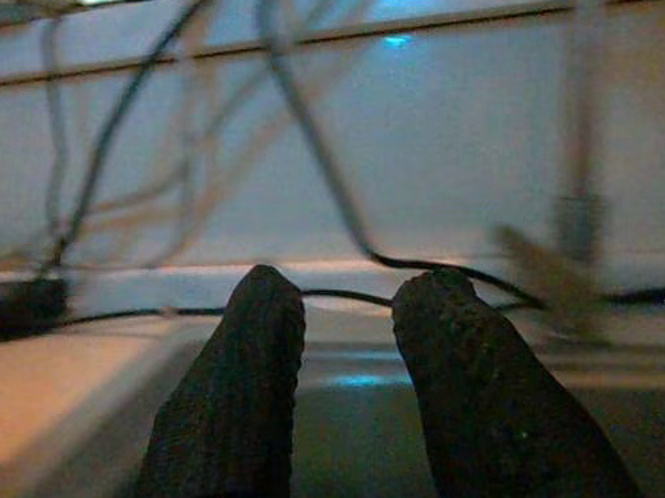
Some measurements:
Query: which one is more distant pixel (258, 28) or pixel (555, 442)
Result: Pixel (258, 28)
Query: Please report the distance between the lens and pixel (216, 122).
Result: 38.7 cm
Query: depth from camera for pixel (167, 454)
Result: 6.1 cm
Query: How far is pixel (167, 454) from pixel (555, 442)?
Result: 4.4 cm
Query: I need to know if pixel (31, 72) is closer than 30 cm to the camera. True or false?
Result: False
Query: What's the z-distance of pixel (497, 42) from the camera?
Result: 33.8 cm
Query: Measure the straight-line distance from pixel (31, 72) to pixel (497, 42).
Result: 33.4 cm
